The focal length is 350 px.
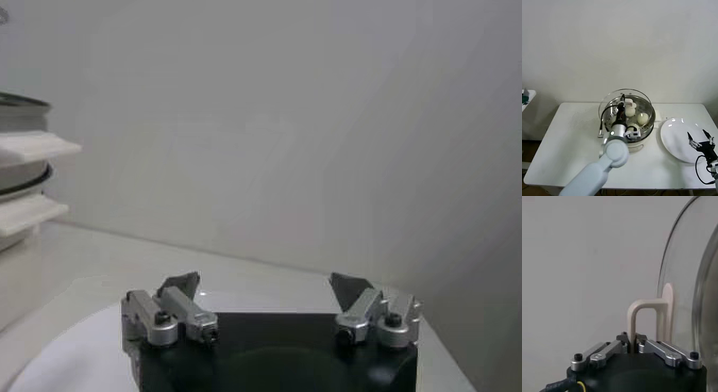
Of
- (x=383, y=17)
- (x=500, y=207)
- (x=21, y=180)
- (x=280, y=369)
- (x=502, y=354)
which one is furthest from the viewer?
(x=502, y=354)

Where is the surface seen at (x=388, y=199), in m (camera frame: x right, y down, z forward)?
(0.201, 0.006, 0.558)

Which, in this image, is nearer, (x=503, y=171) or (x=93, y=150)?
(x=503, y=171)

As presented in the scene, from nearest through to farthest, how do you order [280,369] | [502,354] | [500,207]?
1. [280,369]
2. [500,207]
3. [502,354]

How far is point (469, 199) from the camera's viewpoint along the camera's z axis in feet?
1.80

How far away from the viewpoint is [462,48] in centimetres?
50.2

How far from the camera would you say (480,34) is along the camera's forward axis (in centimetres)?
49.7

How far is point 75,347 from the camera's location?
30.7 cm

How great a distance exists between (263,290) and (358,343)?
1.215ft

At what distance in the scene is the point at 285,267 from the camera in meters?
0.60

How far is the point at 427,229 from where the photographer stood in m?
0.56

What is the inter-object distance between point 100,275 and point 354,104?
0.44 metres

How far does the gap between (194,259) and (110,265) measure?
130 mm

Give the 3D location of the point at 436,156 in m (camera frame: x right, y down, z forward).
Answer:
(0.266, -0.061, 0.537)

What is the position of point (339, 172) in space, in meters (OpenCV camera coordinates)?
(0.123, -0.038, 0.554)

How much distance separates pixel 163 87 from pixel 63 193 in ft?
0.85

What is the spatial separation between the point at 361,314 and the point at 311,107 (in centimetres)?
42.1

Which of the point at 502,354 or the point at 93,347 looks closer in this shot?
the point at 93,347

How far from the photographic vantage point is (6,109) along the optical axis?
10.83 inches

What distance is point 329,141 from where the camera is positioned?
1.788 feet

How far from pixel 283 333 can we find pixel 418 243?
484mm

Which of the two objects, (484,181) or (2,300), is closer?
(2,300)

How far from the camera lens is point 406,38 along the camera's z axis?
504mm
